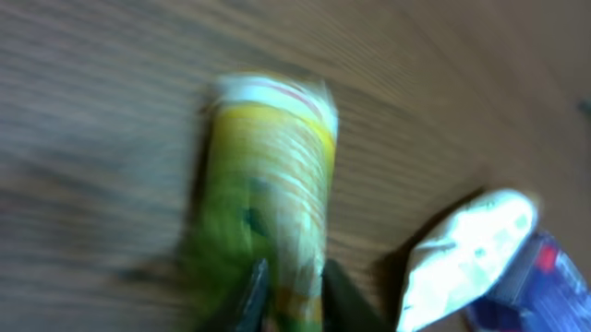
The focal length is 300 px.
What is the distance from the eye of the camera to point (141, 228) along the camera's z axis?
138 mm

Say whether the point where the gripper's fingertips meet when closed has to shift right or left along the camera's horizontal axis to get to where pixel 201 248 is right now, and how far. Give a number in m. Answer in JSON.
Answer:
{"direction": "left", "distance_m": 0.042}

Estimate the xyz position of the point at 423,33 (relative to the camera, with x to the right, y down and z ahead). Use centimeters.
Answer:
(12.9, -12.9, 29.4)

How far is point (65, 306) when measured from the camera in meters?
0.119

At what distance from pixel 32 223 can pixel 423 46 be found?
0.320 meters

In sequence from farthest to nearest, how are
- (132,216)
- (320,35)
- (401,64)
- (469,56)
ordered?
(469,56), (401,64), (320,35), (132,216)

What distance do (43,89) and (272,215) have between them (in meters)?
0.108

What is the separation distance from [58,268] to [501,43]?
519 mm

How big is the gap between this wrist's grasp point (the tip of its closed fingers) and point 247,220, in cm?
2.8

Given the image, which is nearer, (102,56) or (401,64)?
(102,56)

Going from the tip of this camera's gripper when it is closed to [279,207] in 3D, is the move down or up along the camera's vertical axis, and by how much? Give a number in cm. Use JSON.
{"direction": "up", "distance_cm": 1.9}

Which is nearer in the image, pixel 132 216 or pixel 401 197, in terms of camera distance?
pixel 132 216

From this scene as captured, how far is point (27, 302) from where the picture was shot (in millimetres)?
113

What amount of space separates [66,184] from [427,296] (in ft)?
0.735

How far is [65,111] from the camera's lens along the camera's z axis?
0.126 m

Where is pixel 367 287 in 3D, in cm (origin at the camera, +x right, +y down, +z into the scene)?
(5.3, 8.8, 21.4)

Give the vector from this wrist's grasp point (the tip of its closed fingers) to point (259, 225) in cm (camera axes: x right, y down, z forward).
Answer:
(-1.2, -1.2, 1.6)

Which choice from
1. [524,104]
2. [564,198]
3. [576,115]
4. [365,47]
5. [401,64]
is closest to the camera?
[365,47]

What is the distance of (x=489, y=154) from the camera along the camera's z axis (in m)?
0.348

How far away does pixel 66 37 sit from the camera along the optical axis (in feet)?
0.423

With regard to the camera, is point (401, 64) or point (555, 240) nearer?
point (401, 64)

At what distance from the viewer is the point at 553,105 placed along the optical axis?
1.645 ft

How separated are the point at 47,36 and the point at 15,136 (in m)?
0.044

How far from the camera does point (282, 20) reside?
0.644 ft

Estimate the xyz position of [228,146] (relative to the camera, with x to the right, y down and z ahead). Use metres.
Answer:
(-0.028, -0.008, 0.132)

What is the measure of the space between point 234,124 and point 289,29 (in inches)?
3.92

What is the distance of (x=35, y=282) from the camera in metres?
0.115
